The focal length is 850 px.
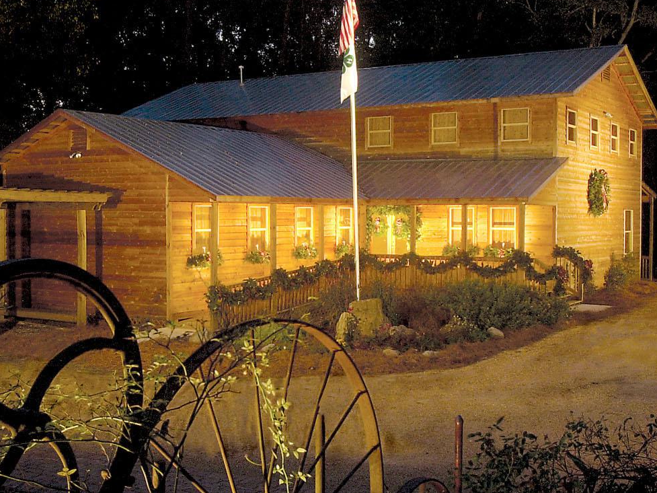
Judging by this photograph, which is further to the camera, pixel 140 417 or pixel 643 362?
pixel 643 362

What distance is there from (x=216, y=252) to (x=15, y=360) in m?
5.25

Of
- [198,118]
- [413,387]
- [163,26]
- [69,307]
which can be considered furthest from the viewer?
[163,26]

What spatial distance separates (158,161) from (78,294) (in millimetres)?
3980

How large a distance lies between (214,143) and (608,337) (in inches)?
465

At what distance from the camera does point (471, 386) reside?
43.7 ft

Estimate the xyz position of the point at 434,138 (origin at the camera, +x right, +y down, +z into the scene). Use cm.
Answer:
(339, -346, 2729)

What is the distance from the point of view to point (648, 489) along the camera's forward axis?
6.07 meters

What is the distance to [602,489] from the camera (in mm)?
5146

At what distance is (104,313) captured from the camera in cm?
388

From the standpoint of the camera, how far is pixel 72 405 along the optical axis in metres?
11.5

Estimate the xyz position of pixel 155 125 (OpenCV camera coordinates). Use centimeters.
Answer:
(-483, -337, 2345)

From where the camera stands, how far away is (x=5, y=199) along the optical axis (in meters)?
16.9

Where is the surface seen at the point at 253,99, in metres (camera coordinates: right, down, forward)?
(-2.81, -5.49, 31.58)

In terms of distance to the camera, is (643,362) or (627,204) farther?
(627,204)

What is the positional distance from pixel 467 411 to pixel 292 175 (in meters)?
13.2

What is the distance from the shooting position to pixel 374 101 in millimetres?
27838

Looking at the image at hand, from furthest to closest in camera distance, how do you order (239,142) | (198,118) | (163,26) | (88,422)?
(163,26) → (198,118) → (239,142) → (88,422)

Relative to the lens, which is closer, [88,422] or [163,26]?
[88,422]

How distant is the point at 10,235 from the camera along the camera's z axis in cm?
2259

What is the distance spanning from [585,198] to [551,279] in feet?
19.7

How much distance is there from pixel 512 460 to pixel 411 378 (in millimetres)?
8195

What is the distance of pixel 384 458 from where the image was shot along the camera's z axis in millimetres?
9492
